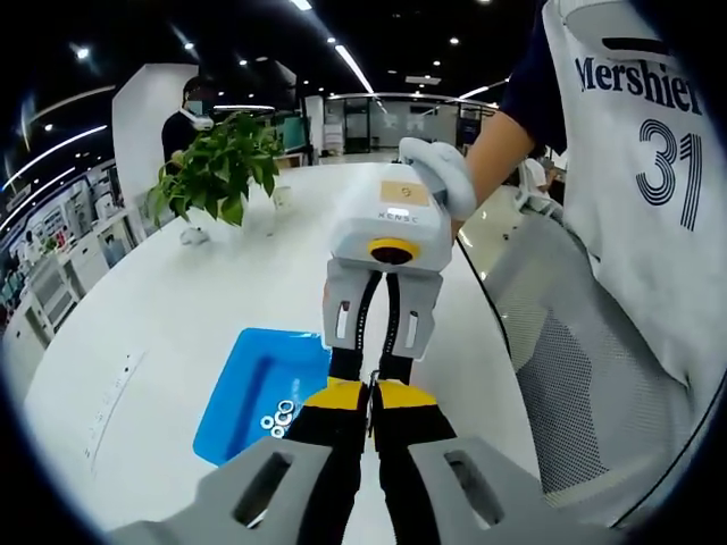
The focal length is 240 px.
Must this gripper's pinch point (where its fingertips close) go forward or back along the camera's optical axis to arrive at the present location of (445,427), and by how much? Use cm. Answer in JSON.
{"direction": "back", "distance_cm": 5.1}

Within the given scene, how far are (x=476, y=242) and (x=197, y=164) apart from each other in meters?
2.35

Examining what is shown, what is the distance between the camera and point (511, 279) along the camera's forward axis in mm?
358

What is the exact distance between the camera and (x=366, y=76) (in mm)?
4325

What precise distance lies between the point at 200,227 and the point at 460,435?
0.78 metres

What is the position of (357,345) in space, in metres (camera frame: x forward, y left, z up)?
(0.164, 0.007, -0.051)

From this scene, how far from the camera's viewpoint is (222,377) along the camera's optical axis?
200 millimetres

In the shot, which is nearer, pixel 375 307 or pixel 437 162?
pixel 437 162

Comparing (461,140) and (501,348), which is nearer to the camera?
(501,348)

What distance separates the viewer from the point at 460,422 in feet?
0.68

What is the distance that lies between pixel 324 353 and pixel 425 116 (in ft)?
21.45

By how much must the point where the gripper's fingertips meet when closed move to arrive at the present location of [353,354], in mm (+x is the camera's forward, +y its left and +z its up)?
(46, 13, 2)

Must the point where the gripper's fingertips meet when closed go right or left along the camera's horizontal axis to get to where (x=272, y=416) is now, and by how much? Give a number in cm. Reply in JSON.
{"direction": "left", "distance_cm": 10.8}

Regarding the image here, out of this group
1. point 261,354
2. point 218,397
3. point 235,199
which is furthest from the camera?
point 235,199

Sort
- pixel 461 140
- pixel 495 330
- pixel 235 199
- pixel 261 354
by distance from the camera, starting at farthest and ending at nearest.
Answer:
pixel 461 140, pixel 235 199, pixel 495 330, pixel 261 354

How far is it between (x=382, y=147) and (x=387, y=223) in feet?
21.01

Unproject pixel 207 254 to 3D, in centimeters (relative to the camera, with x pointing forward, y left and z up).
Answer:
(53.6, 42.5, 5.0)

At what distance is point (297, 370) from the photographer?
0.27m

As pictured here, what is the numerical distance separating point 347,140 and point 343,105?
101.4 centimetres

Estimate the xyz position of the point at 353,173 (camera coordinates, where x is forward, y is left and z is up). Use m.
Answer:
(1.261, 0.074, 0.563)

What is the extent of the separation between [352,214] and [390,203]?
2.0 cm

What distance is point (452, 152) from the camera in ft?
0.43

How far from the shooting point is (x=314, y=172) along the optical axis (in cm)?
139.4

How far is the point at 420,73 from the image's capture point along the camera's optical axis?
400.1cm

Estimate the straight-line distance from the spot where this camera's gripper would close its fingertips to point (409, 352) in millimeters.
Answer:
51

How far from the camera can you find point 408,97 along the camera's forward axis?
4.86 m
